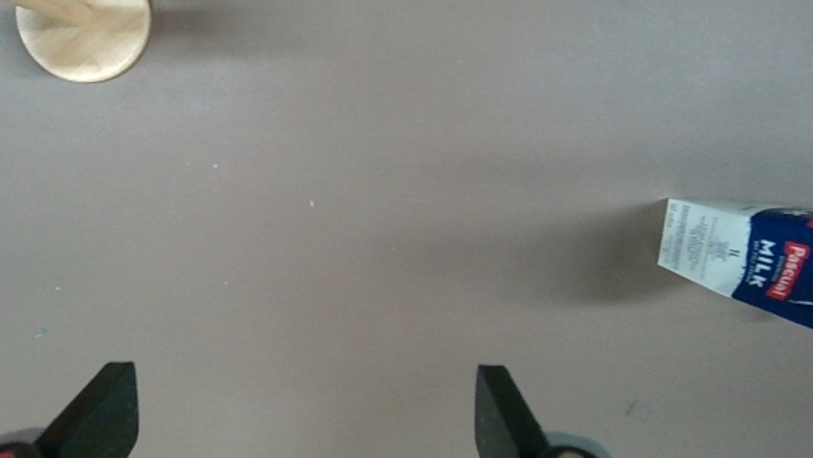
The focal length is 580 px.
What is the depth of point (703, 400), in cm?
60.9
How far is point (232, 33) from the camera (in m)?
0.556
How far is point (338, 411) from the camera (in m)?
0.607
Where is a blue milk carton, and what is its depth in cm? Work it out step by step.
Location: (742, 250)
Edges: (734, 298), (746, 205)
Size in pixels = sqrt((746 - 734)^2 + (298 - 205)^2) = 94 px
Actual size: about 7.9 cm
Distance = focal length * actual size / size in pixels = 580 * 7.9 / 94 = 48.7 cm
